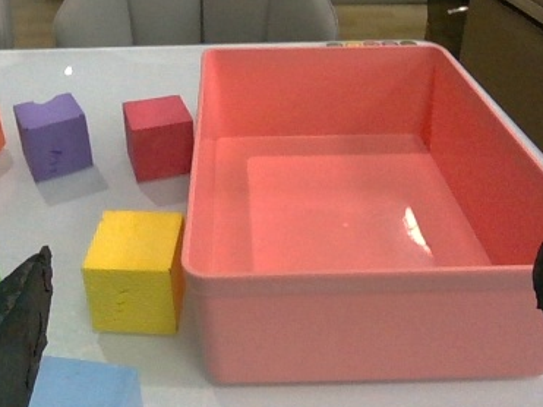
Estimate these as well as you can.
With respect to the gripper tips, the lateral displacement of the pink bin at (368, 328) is 77 mm to the right.
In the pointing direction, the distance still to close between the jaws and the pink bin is 162 mm.
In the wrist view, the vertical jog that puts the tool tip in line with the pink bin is 202 mm down.
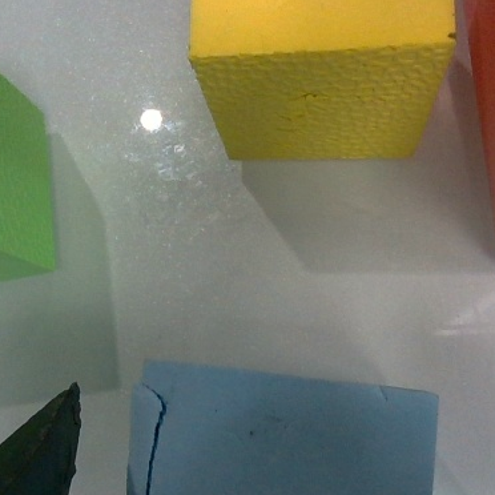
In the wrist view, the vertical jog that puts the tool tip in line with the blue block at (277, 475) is 13 mm down.
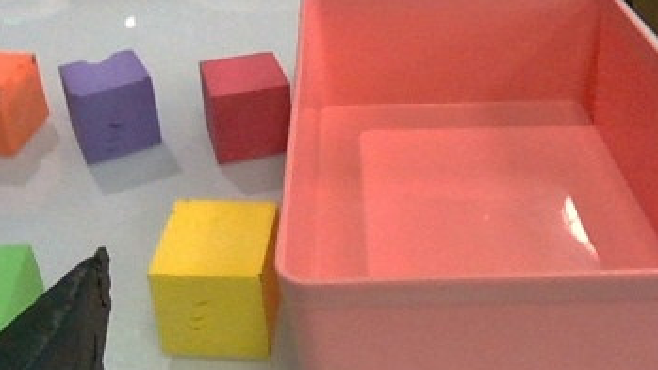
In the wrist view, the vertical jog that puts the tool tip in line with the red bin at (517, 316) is 178 mm down.
